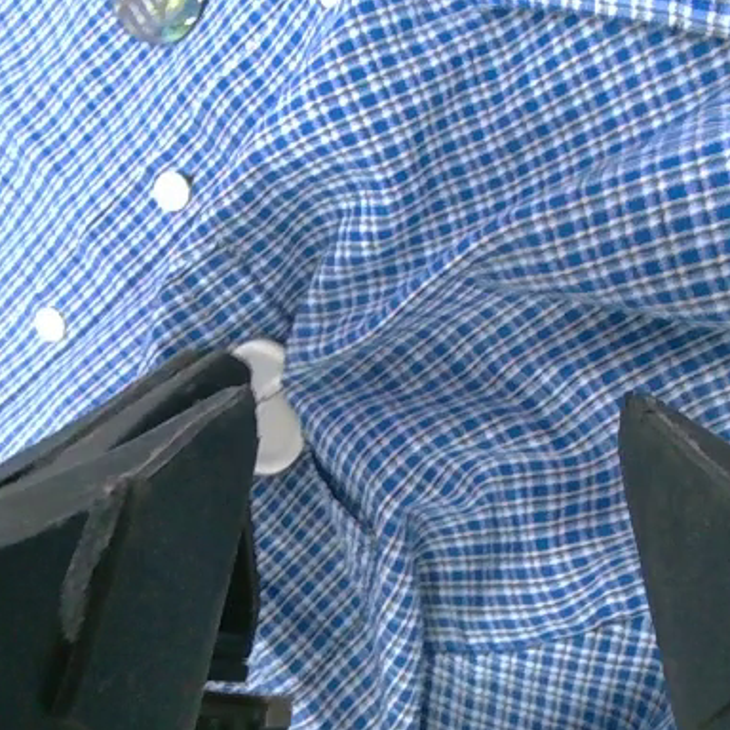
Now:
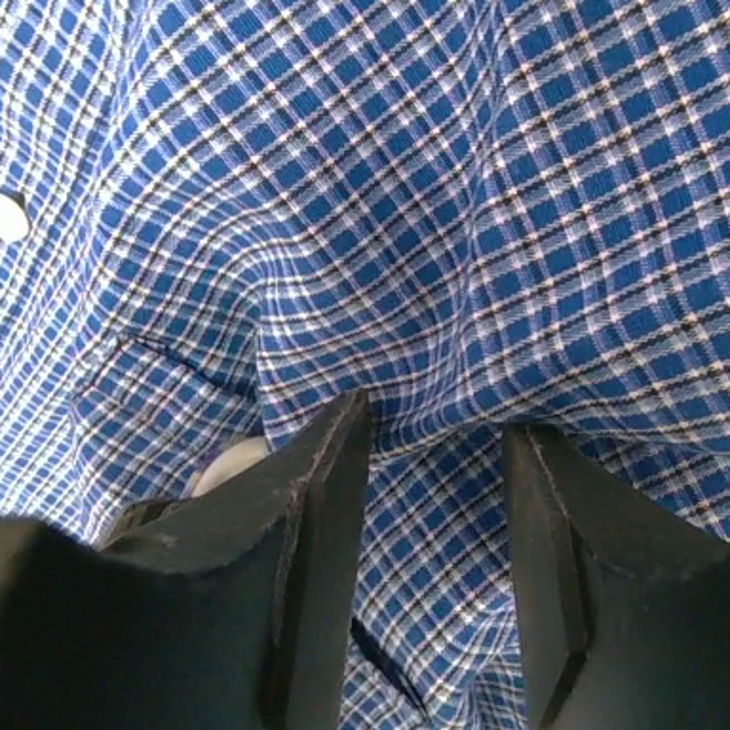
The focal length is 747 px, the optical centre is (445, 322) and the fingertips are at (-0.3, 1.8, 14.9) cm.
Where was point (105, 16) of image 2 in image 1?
[302, 60]
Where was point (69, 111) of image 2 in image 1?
[255, 117]
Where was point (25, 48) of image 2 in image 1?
[242, 73]
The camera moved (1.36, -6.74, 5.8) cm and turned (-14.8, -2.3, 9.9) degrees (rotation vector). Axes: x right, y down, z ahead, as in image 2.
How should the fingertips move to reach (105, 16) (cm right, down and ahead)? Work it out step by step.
In image 1: (302, 60)
Lens distortion: small
Corrected for the turn = (302, 60) rotated by (14.8, 2.3, -9.9) degrees = (250, -148)
Shift in y = -148 - 16 = -164 px
Pixels from centre = -148 - 322 = -470 px
Depth = (focal length · move down - pixels from centre · move ahead) / shift = (747 · (-6.74) - (-470) · 5.8) / (-164) = (-5034.78 - (-2726)) / (-164) = -2308.78 / (-164) = 14.1 cm
Right of the camera = (x - centre x) · depth / focal length = (105 - 445) · 14.1 / 747 = -6.4 cm
Down from the camera = (y - centre y) · depth / focal length = (16 - 322) · 14.1 / 747 = -5.8 cm
From the fingertips = (right, down, depth) - fingertips = (-6.4, -5.8, 14.1) - (-0.3, 1.8, 14.9) = (-6.1, -7.6, -0.8) cm
Between the fingers? no
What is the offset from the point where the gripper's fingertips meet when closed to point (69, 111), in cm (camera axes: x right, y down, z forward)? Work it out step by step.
In image 1: (255, 117)
Lens distortion: small
Corrected for the turn = (255, 117) rotated by (14.8, 2.3, -9.9) degrees = (215, -68)
Shift in y = -68 - 111 = -179 px
Pixels from centre = -68 - 322 = -390 px
Depth = (focal length · move down - pixels from centre · move ahead) / shift = (747 · (-6.74) - (-390) · 5.8) / (-179) = (-5034.78 - (-2262)) / (-179) = -2772.78 / (-179) = 15.5 cm
Right of the camera = (x - centre x) · depth / focal length = (69 - 445) · 15.5 / 747 = -7.8 cm
Down from the camera = (y - centre y) · depth / focal length = (111 - 322) · 15.5 / 747 = -4.4 cm
From the fingertips = (right, down, depth) - fingertips = (-7.8, -4.4, 15.5) - (-0.3, 1.8, 14.9) = (-7.5, -6.2, 0.6) cm
Between the fingers? no
